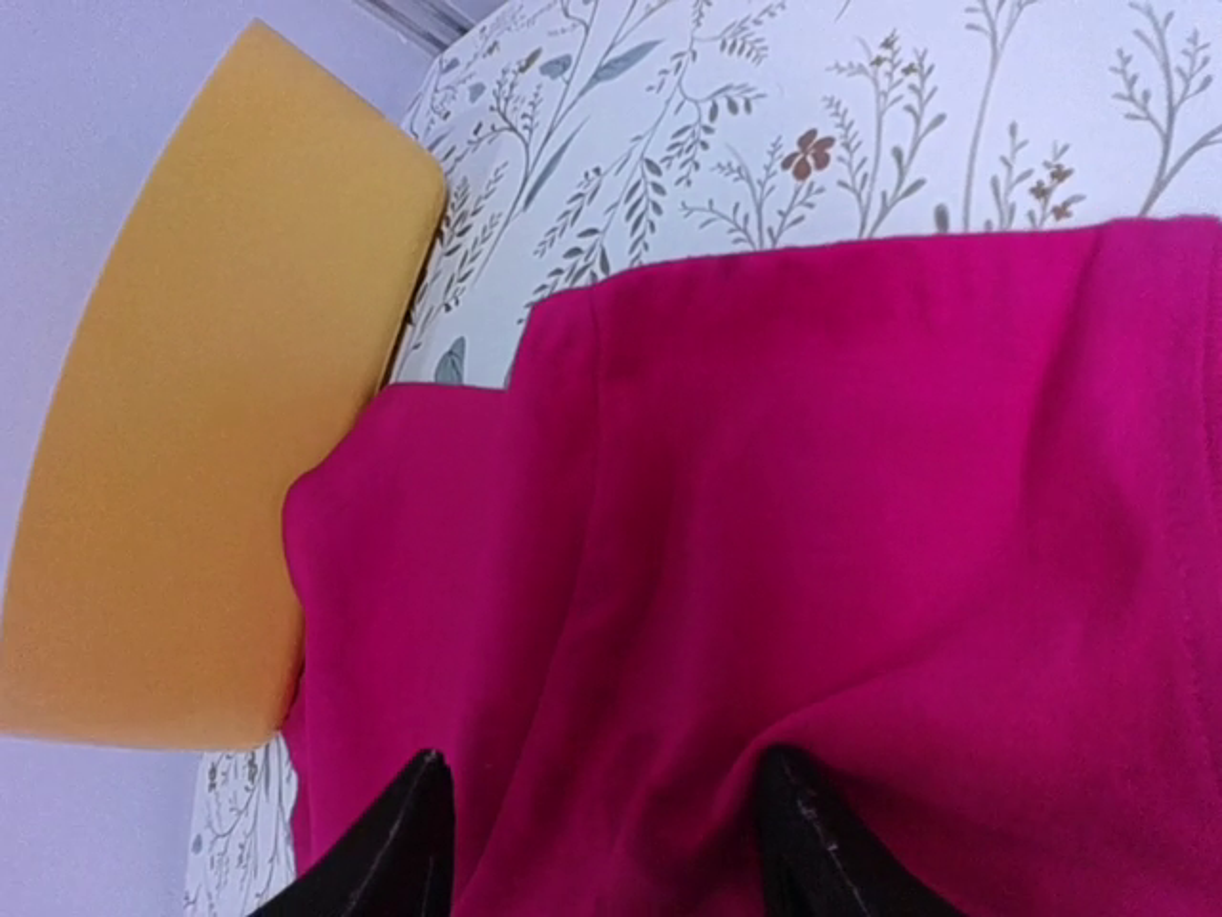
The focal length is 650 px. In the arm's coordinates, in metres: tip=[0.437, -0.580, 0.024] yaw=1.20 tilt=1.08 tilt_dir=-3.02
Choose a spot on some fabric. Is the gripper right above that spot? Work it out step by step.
Fabric: pixel (863, 505)
Going straight down, the gripper lands at: (656, 776)
Offset right in the picture ≈ 0.041 m
Offset up in the picture ≈ 0.041 m
Picture right, in the arm's axes = (cos(yaw), sin(yaw)) = (cos(1.20), sin(1.20)) = (0.362, 0.932)
Picture up, in the arm's axes = (-sin(yaw), cos(yaw)) = (-0.932, 0.362)
Move = offset right * picture right + offset up * picture up = 0.041 * (0.362, 0.932) + 0.041 * (-0.932, 0.362) = (-0.023, 0.053) m
Target = tip + move = (0.437, -0.580) + (-0.023, 0.053) = (0.414, -0.527) m
Length of the move = sqrt((-0.023)^2 + 0.053^2) = 0.058 m
Lined up (within 0.02 m)? 0.058 >= 0.02, so no
